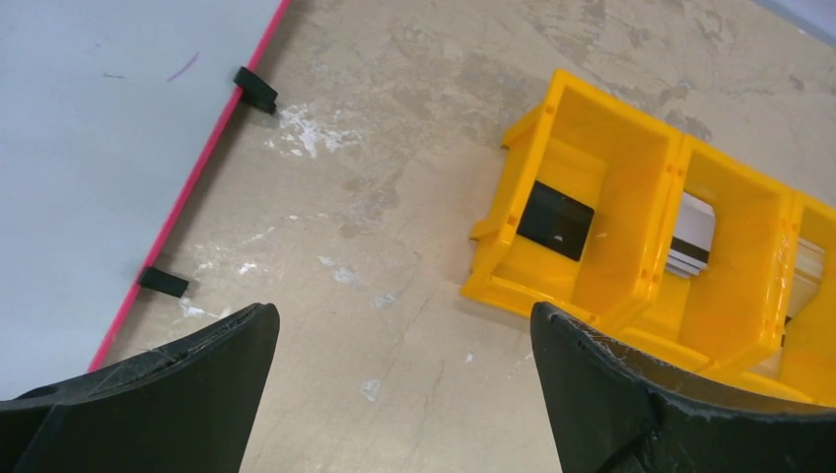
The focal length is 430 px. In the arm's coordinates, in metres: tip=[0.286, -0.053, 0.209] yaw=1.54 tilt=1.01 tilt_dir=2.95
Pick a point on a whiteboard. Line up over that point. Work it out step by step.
Whiteboard: at (117, 68)
Going straight down, the gripper lands at: (353, 309)
Offset right in the picture ≈ -0.147 m
Offset up in the picture ≈ 0.137 m
Picture right, in the arm's axes = (cos(yaw), sin(yaw)) = (cos(1.54), sin(1.54)) = (0.031, 1.000)
Picture up, in the arm's axes = (-sin(yaw), cos(yaw)) = (-1.000, 0.031)
Move = offset right × picture right + offset up × picture up = -0.147 × (0.031, 1.000) + 0.137 × (-1.000, 0.031) = (-0.142, -0.143) m
Target = tip + move = (0.286, -0.053) + (-0.142, -0.143) = (0.144, -0.196) m
Distance to move = √((-0.142)² + (-0.143)²) = 0.202 m
Lined up before moving (within 0.02 m)? 0.202 ≥ 0.02, so no
